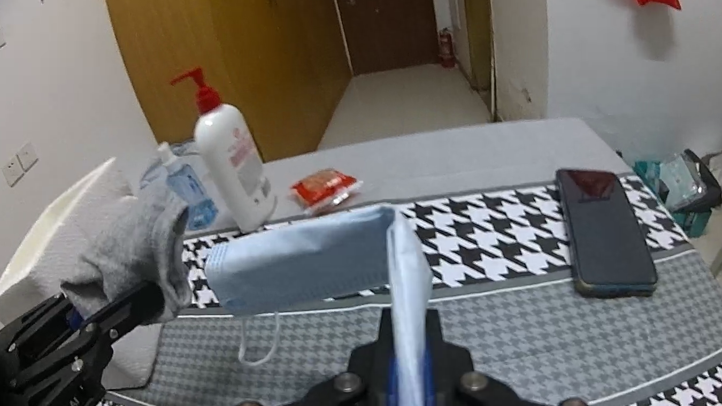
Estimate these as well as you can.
Toward the grey cloth at <139, 247>: must the face mask shift left or right in the frame?
left

In this gripper camera view, is the red-orange plastic packet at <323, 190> too wide to fit between fingers that open to 0.091 m?
no

The grey cloth at <139, 247> doesn't move. Which way, right or left, does the red-orange plastic packet need to travel in the image to reach it?
left

Relative to the face mask, is the red-orange plastic packet farther from or closer to the camera?
farther

Which way in the image, up or down, should the robot move the red-orange plastic packet to put it at the face mask?
down

The grey cloth at <139, 247> doesn't move, so does the red-orange plastic packet have to travel farther from the camera or closer to the camera to get to it?
closer

